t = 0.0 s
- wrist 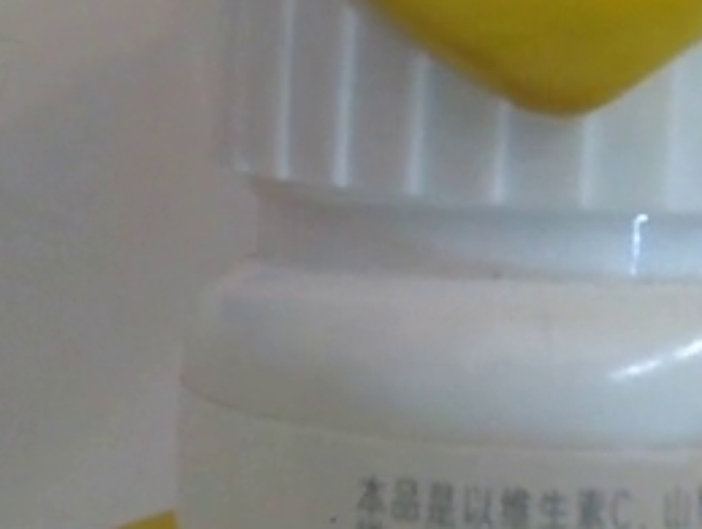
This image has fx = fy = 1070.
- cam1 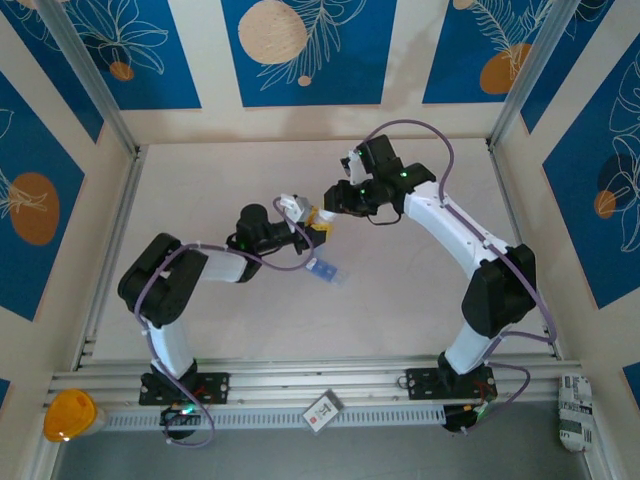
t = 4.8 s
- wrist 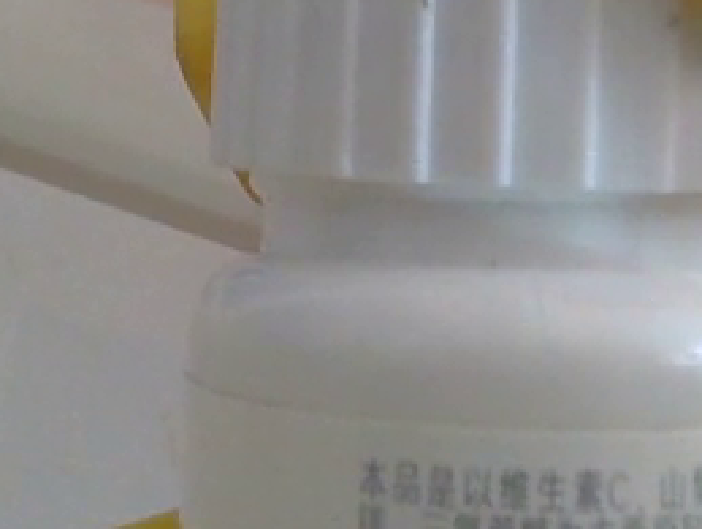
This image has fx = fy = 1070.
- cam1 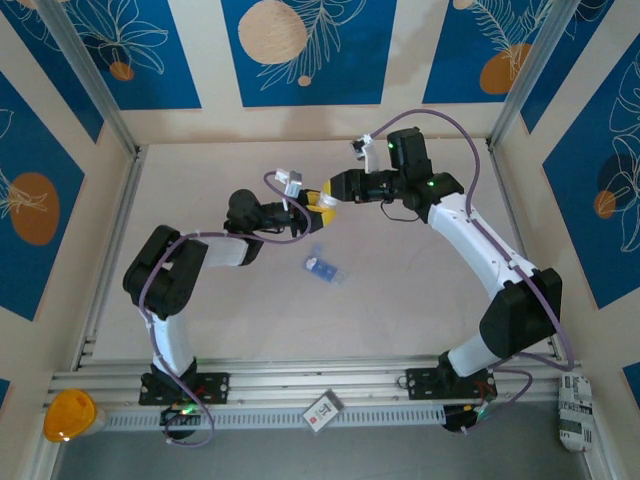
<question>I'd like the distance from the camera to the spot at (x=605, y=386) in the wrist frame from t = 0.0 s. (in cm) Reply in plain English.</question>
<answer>Looking through the camera, the spot at (x=605, y=386) in the wrist frame from t = 0.0 s is about 5.3 cm away.</answer>
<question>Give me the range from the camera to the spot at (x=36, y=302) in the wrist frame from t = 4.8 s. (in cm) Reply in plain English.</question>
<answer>Seen from the camera, the spot at (x=36, y=302) in the wrist frame from t = 4.8 s lies at a depth of 54.4 cm.</answer>
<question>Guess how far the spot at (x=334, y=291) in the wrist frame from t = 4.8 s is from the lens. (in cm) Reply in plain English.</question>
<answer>Relative to the camera, the spot at (x=334, y=291) in the wrist frame from t = 4.8 s sits at a depth of 6.1 cm.</answer>
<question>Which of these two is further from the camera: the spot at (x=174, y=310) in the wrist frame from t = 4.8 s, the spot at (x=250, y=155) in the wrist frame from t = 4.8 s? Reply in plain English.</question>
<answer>Of the spot at (x=174, y=310) in the wrist frame from t = 4.8 s and the spot at (x=250, y=155) in the wrist frame from t = 4.8 s, the one with the larger depth is the spot at (x=174, y=310) in the wrist frame from t = 4.8 s.</answer>
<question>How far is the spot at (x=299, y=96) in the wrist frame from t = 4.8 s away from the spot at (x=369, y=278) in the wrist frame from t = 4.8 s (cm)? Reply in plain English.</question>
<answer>The spot at (x=299, y=96) in the wrist frame from t = 4.8 s and the spot at (x=369, y=278) in the wrist frame from t = 4.8 s are 1.2 cm apart.</answer>
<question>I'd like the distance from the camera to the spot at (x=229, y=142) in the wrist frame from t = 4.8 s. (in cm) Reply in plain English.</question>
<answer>From the lens, the spot at (x=229, y=142) in the wrist frame from t = 4.8 s is about 6.9 cm away.</answer>
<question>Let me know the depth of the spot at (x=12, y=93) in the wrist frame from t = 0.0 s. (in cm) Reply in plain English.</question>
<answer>The spot at (x=12, y=93) in the wrist frame from t = 0.0 s sits 46.5 cm from the camera.</answer>
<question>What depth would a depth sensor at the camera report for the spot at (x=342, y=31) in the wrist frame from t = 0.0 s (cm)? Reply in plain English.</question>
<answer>The camera sees the spot at (x=342, y=31) in the wrist frame from t = 0.0 s at a depth of 5.7 cm.</answer>
